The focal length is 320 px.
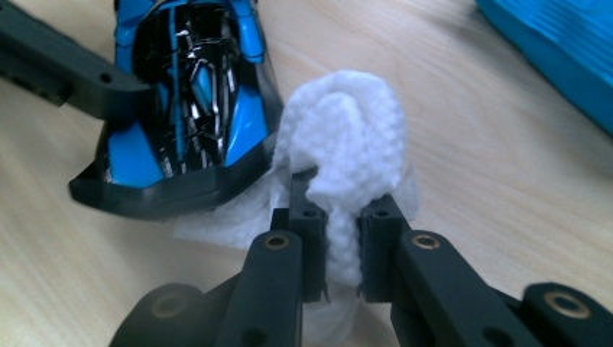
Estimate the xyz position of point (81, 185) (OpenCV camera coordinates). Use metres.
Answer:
(-0.064, 0.004, 0.089)

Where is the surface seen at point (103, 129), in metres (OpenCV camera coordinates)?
(-0.068, -0.015, 0.106)

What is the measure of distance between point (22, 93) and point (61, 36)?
110 mm

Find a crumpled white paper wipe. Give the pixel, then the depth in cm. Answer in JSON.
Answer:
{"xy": [347, 145], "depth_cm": 6.7}

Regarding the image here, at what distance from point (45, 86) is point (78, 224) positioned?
2.35 inches

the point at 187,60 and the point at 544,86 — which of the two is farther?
the point at 544,86

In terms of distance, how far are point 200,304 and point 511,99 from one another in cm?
14.2

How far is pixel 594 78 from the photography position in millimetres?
104

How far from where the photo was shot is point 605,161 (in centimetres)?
11.5

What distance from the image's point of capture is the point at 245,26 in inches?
5.16

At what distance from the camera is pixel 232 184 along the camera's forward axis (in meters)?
0.089

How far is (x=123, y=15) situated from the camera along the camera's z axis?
13.9 centimetres

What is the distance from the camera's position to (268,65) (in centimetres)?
12.4

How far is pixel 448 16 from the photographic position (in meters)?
0.158

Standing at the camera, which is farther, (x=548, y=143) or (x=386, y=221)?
(x=548, y=143)

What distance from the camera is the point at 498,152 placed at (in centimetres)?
12.1

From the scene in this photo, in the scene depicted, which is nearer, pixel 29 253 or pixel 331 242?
pixel 331 242

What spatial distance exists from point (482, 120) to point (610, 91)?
0.038 meters
